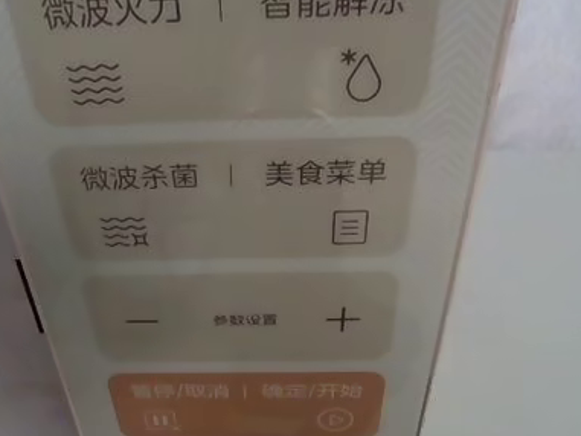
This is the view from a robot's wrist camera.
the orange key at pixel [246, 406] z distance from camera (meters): 0.129
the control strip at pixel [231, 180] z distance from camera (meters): 0.098
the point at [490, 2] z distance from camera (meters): 0.085
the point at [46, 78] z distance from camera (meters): 0.087
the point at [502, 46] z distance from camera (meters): 0.090
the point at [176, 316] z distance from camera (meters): 0.114
